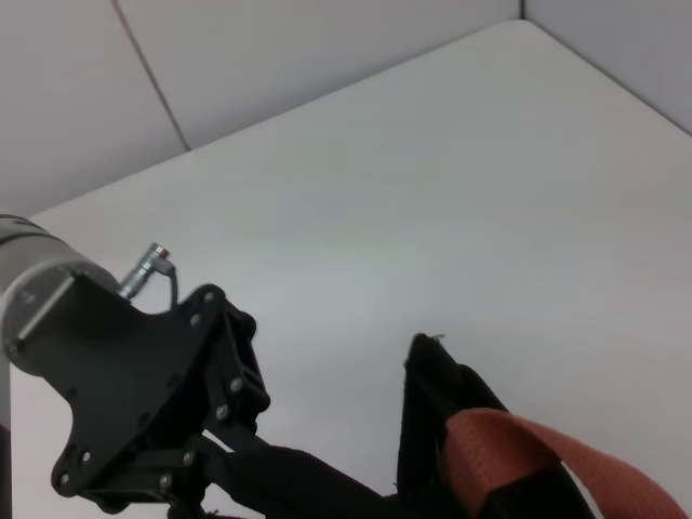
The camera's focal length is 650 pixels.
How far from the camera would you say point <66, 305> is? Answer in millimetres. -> Seen from the camera, point <66, 305> lies at a depth of 272 millimetres.
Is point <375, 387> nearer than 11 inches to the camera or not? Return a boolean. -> False
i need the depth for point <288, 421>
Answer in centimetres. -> From where the picture was taken, point <288, 421> is about 45.3 centimetres away.
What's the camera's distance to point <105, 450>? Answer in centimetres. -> The distance between the lens and point <105, 450> is 22.1 centimetres.
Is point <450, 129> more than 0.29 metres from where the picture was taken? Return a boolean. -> True
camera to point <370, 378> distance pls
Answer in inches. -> The distance from the camera to point <370, 378> is 18.1 inches.
